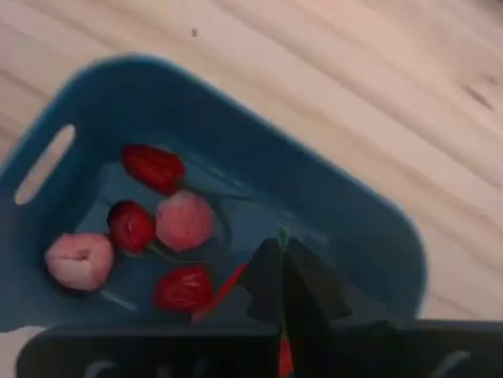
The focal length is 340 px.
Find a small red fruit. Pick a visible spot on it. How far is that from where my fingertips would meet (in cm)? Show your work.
Where the fingertips would meet: at (283, 249), depth ≈ 10.9 cm
Small red fruit: at (130, 222), depth ≈ 14.9 cm
Forward = object depth − fingertip depth = 14.9 − 10.9 = 4.0 cm
Right of the fingertips ≈ -6.3 cm
Down from the fingertips ≈ -0.5 cm
Straight-line distance = √(forward² + right² + down²) = √(4.0² + (-6.3)² + (-0.5)²) = 7.5 cm
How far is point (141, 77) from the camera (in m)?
0.12
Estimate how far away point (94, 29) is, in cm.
17.3
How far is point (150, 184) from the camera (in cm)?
16.2
